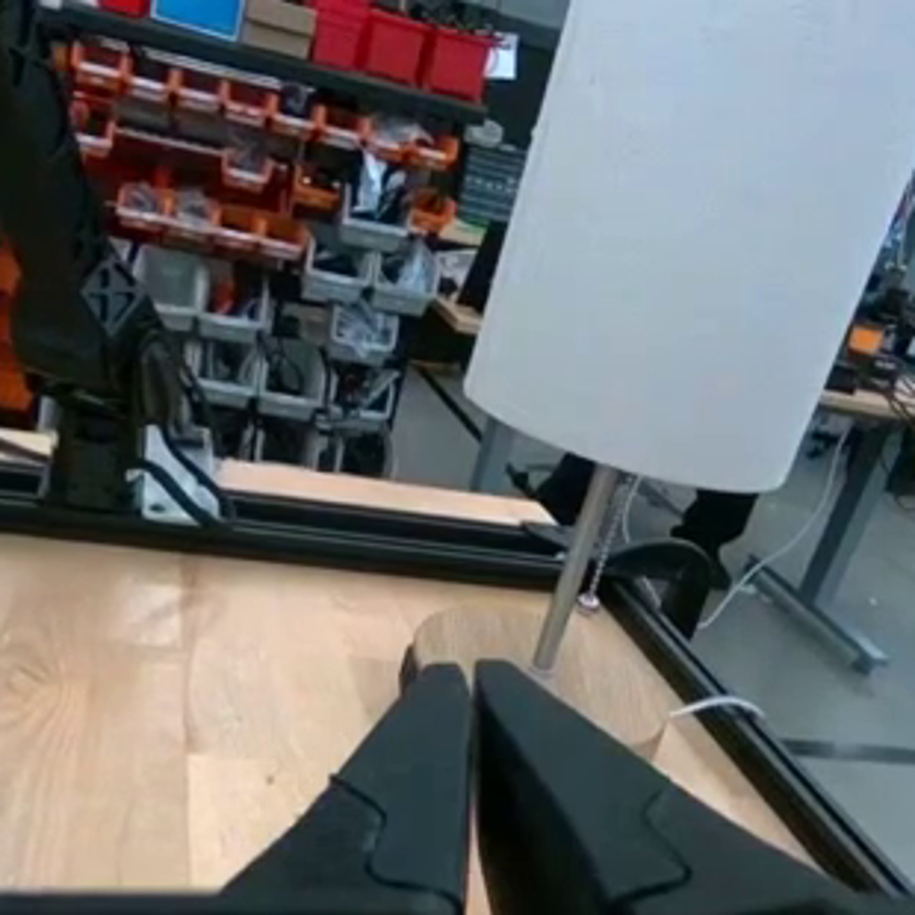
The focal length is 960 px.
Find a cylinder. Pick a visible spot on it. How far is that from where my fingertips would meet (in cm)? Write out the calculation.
Where the fingertips would meet: at (459, 700), depth ≈ 10.9 cm
Cylinder: at (715, 219), depth ≈ 36.7 cm
Ahead = object depth - fingertip depth = 36.7 - 10.9 = 25.8 cm
Right of the fingertips ≈ 12.3 cm
Down from the fingertips ≈ -14.0 cm
Total distance = √(ahead² + right² + down²) = √(25.8² + 12.3² + (-14.0)²) = 31.8 cm
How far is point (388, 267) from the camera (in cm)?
214.0
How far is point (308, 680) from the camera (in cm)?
51.3
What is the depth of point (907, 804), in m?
2.07
